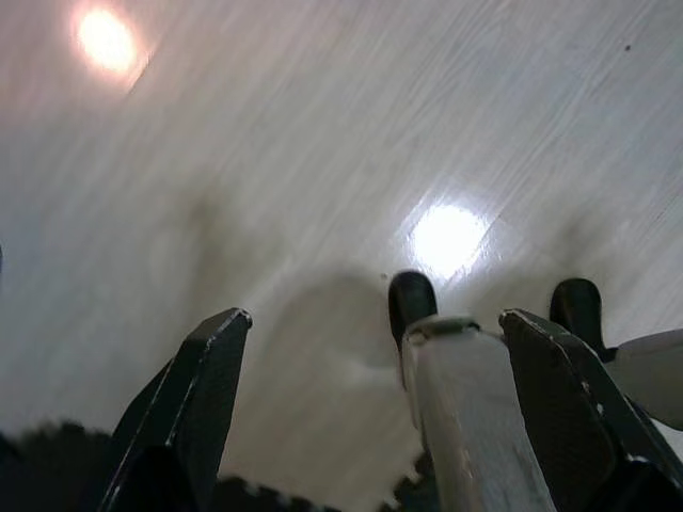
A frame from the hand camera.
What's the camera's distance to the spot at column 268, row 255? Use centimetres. 67.6
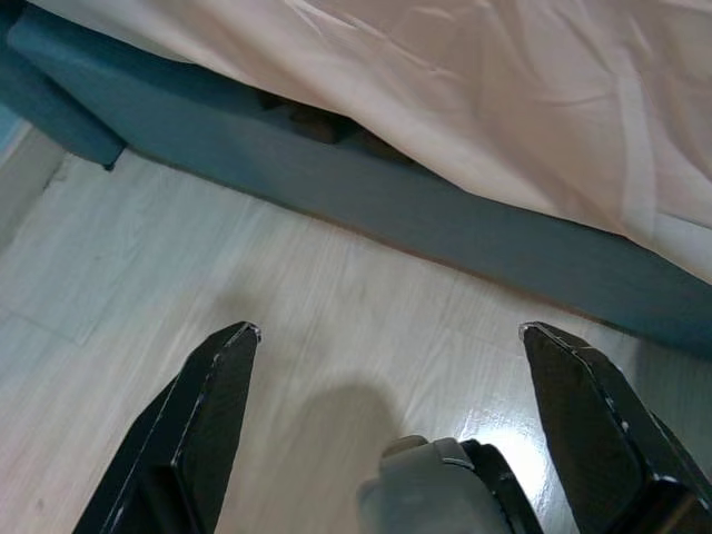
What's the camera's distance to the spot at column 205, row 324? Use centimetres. 54.2
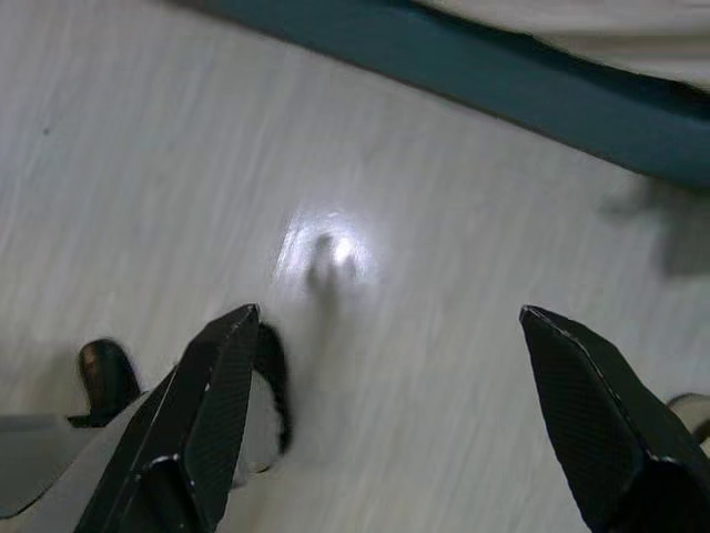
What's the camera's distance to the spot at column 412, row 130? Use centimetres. 64.1
